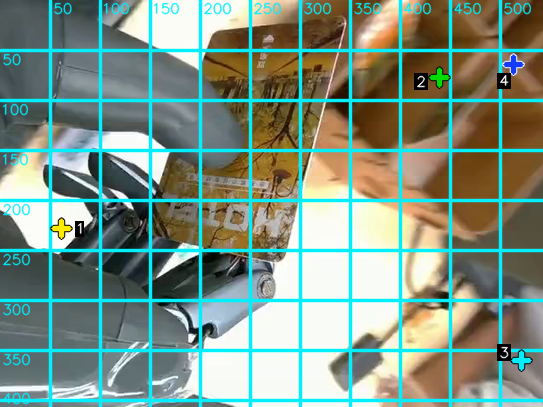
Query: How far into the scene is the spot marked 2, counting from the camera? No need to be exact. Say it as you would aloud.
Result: ten inches
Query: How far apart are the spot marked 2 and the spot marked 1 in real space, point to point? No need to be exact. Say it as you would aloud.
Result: twelve inches
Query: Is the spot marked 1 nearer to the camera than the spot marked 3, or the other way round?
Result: the spot marked 1
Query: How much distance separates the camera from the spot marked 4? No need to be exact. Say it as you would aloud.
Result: ten inches
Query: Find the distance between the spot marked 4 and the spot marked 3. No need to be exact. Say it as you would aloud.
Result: twenty inches
